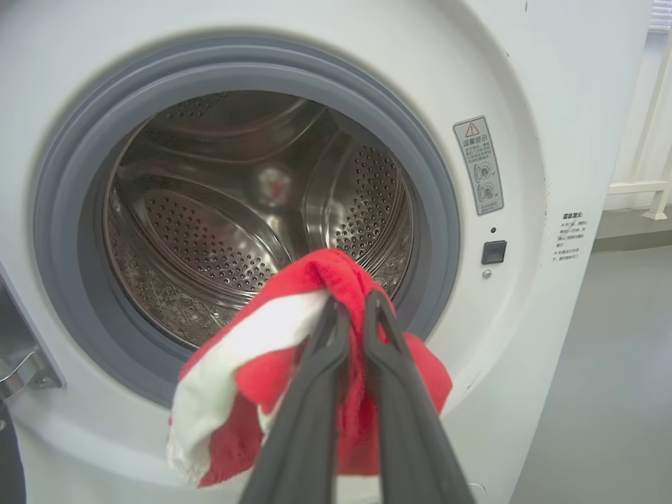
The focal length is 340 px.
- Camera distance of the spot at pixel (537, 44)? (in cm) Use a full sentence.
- From the lens, the spot at pixel (537, 44) is about 21.0 cm away.
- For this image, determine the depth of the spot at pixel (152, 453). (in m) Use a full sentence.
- Measured from the camera, the spot at pixel (152, 453) is 0.332 m away.
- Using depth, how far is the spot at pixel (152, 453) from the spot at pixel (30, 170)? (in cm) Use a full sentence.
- The real-world distance between the spot at pixel (152, 453) and the spot at pixel (30, 170) is approximately 27.2 cm.
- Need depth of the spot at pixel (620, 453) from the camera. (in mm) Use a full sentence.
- The z-distance from the camera to the spot at pixel (620, 453) is 548 mm.
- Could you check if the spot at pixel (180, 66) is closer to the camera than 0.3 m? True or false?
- True
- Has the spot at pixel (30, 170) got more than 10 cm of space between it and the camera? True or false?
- True
